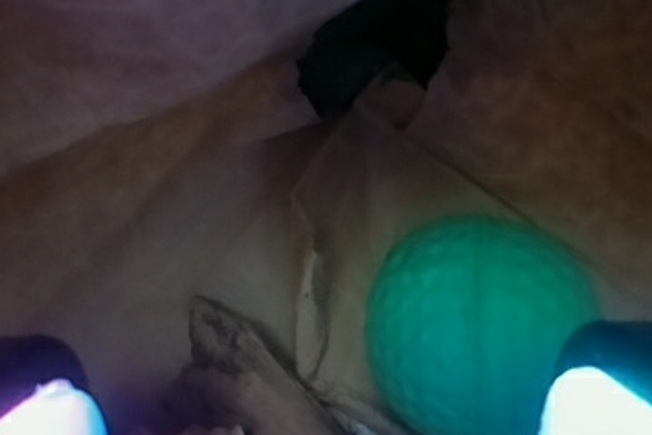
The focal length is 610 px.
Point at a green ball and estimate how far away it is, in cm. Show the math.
Pixel: (478, 296)
Edge pixels: (421, 429), (522, 224)
Apparent span = √((522 - 421)² + (429 - 224)²) = 229 px
Actual span ≈ 3.6 cm
Distance = focal length × actual span / apparent span = 610 × 3.6 / 229 = 9.6 cm
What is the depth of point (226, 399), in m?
0.10
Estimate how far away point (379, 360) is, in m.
0.10
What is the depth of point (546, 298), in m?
0.09
